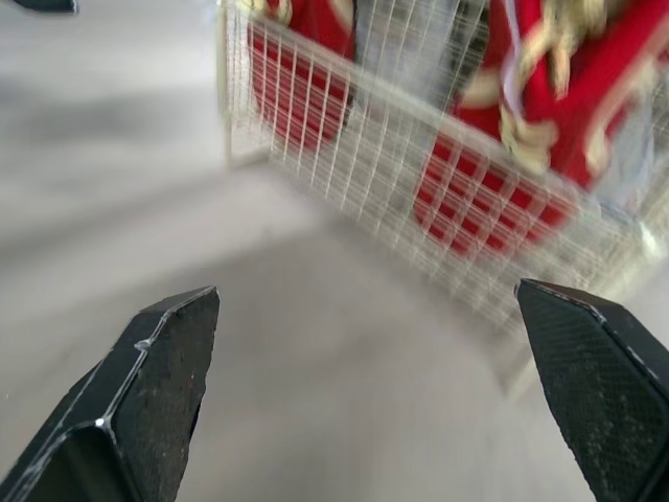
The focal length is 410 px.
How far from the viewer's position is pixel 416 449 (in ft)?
0.542

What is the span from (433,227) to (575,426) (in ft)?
0.525

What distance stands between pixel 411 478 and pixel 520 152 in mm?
128

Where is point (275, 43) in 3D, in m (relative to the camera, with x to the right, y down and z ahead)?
(-0.031, -0.117, 0.225)

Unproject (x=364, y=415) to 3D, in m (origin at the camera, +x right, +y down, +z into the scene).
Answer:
(0.013, 0.067, 0.172)

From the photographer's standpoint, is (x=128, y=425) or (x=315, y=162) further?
(x=315, y=162)

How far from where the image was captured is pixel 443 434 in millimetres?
171

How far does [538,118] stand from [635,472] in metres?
0.107

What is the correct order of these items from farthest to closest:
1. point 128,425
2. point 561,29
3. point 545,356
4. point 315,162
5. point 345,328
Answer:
point 315,162, point 345,328, point 561,29, point 545,356, point 128,425

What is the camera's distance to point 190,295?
0.090 meters

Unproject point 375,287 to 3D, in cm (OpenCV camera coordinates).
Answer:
(2.4, 1.7, 22.7)

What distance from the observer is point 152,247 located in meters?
0.224

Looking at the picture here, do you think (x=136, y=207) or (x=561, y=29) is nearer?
(x=561, y=29)

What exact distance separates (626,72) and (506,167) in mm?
49

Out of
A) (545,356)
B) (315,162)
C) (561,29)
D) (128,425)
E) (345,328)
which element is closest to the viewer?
(128,425)

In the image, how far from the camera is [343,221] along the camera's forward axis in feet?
0.862

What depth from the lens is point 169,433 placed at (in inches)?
2.81

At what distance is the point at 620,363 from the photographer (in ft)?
0.213

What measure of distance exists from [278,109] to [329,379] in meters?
0.168

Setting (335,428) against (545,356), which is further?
(335,428)

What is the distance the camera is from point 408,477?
6.18 inches

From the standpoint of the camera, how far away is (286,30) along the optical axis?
214 mm

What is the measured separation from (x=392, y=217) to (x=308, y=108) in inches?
3.37
